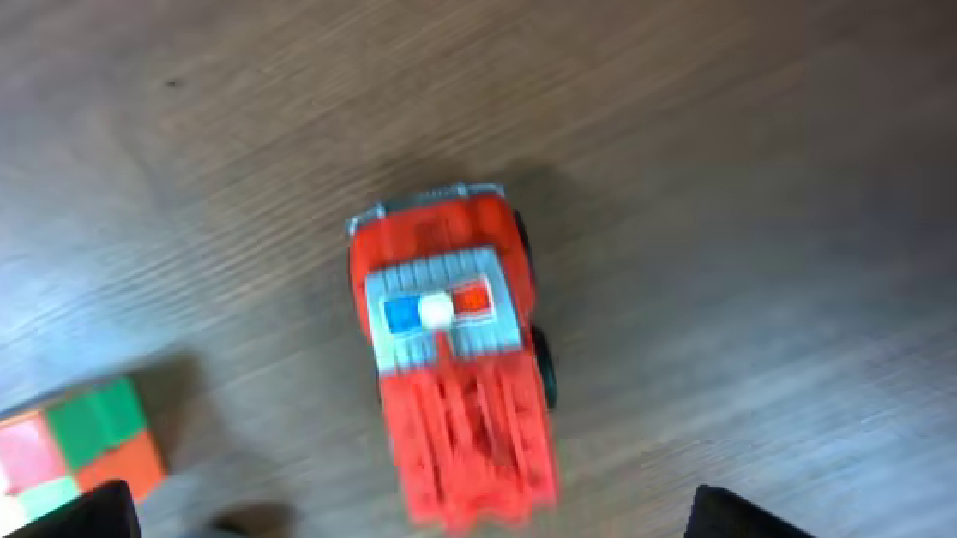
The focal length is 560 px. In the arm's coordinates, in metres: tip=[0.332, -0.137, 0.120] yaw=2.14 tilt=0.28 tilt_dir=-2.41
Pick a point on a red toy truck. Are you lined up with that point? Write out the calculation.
Red toy truck: at (457, 377)
Going straight down, the gripper lands at: (427, 402)
Gap right in the image ≈ 0.008 m
Gap up in the image ≈ 0.007 m
Image right, in the arm's axes = (cos(yaw), sin(yaw)) = (cos(2.14), sin(2.14)) = (-0.539, 0.842)
Image up, in the arm's axes = (-sin(yaw), cos(yaw)) = (-0.842, -0.539)
Move = gap right × image right + gap up × image up = 0.008 × (-0.539, 0.842) + 0.007 × (-0.842, -0.539) = (-0.010, 0.003) m
Goal = tip + move = (0.332, -0.137) + (-0.010, 0.003) = (0.322, -0.134) m
Distance to move = √((-0.010)² + 0.003²) = 0.010 m
Lined up (within 0.02 m)? 0.010 < 0.02, so yes
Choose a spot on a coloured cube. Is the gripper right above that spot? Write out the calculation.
Coloured cube: at (45, 454)
Going straight down, the gripper lands at: (427, 402)
Gap right in the image ≈ -0.133 m
Gap up in the image ≈ -0.032 m
Image right, in the arm's axes = (cos(yaw), sin(yaw)) = (cos(2.14), sin(2.14)) = (-0.539, 0.842)
Image up, in the arm's axes = (-sin(yaw), cos(yaw)) = (-0.842, -0.539)
Move = gap right × image right + gap up × image up = -0.133 × (-0.539, 0.842) + (-0.032) × (-0.842, -0.539) = (0.099, -0.095) m
Goal = tip + move = (0.332, -0.137) + (0.099, -0.095) = (0.431, -0.232) m
Distance to move = √(0.099² + (-0.095)²) = 0.137 m
Lined up (within 0.02 m)? 0.137 ≥ 0.02, so no
